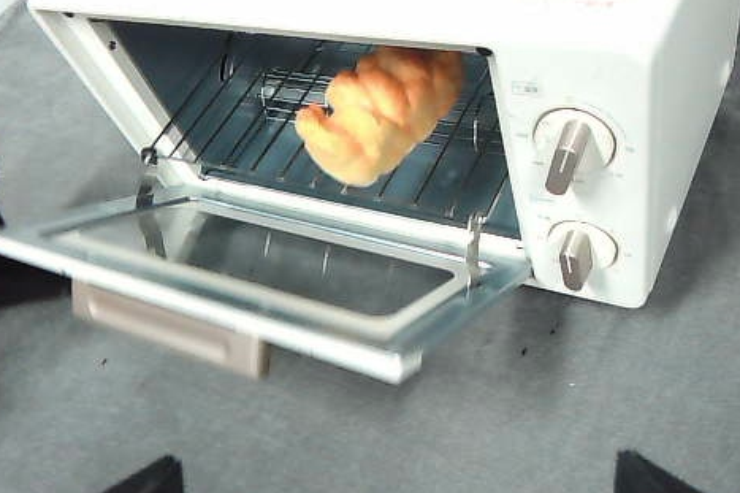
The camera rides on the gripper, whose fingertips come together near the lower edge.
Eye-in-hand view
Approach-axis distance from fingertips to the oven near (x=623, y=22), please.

194 millimetres

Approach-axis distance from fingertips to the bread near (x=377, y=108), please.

285 millimetres

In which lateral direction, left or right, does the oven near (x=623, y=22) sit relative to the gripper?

right

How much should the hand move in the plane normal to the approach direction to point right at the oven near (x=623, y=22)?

right: 87 millimetres / up: 74 millimetres

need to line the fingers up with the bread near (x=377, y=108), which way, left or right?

left

